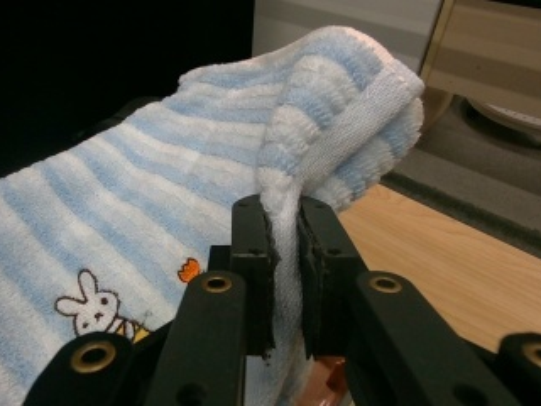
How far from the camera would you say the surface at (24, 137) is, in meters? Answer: 1.220 m.
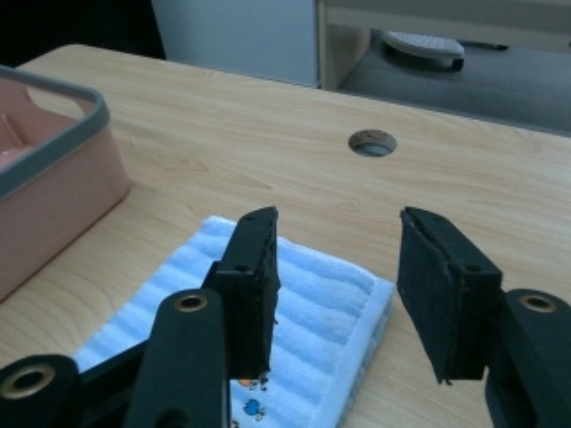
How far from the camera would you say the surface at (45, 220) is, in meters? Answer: 0.292 m.
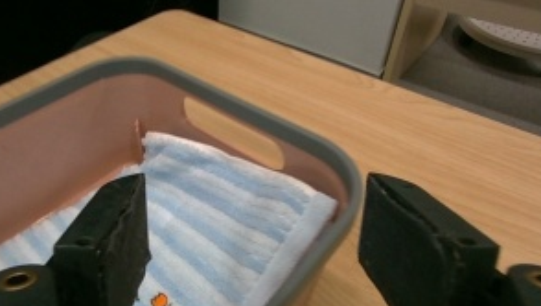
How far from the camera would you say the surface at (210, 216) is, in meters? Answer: 0.232 m.
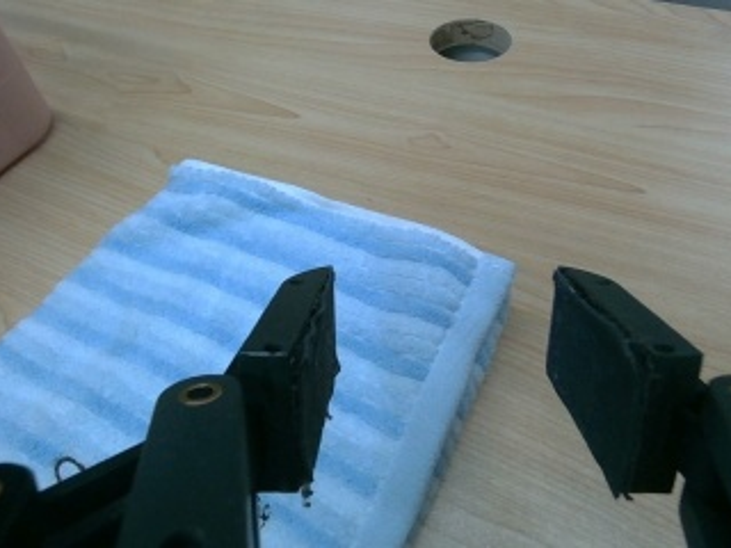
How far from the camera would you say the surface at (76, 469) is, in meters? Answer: 0.149 m.
